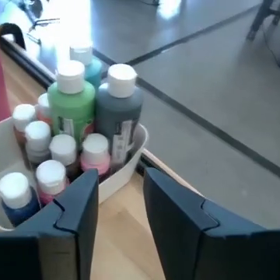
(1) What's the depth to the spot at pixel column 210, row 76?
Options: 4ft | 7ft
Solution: 7ft
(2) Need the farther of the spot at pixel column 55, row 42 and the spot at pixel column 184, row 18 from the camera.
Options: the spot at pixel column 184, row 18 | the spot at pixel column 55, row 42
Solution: the spot at pixel column 184, row 18
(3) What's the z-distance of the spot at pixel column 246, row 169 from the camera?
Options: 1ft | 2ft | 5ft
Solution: 5ft
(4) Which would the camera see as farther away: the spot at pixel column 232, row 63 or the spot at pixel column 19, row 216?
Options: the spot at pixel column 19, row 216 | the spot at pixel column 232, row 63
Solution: the spot at pixel column 232, row 63
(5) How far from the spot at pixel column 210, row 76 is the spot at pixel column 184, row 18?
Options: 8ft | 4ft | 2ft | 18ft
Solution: 4ft
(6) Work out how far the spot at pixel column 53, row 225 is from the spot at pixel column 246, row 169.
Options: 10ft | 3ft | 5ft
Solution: 5ft
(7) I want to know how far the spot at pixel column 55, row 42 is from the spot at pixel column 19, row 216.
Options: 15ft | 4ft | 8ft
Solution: 8ft
